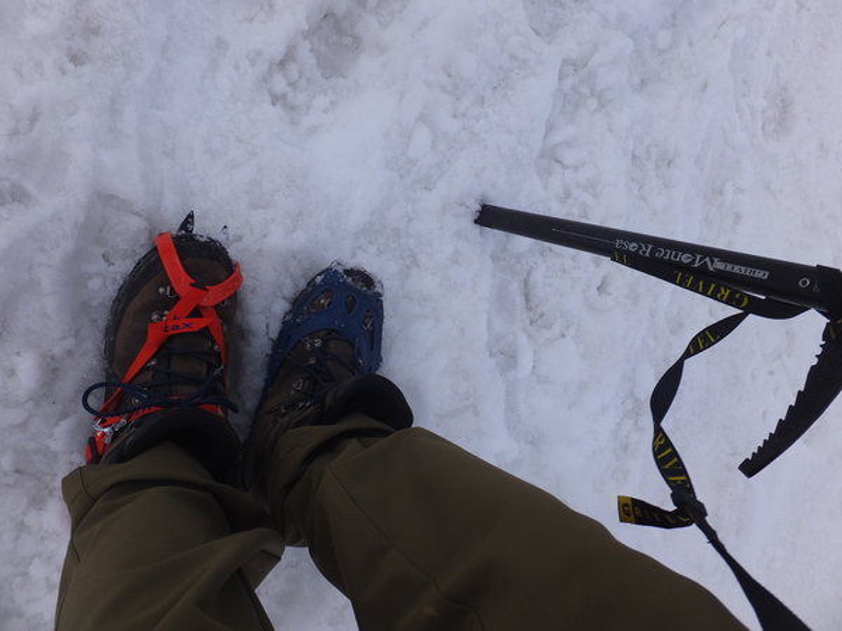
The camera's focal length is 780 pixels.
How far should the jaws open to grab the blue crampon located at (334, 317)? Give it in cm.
10.8
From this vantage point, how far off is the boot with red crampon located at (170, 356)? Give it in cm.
72.1
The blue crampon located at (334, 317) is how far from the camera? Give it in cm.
77.7
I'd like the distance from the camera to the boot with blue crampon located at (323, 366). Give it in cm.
76.1
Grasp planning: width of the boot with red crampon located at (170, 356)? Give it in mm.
112
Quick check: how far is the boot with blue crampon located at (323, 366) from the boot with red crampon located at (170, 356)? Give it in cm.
14.3
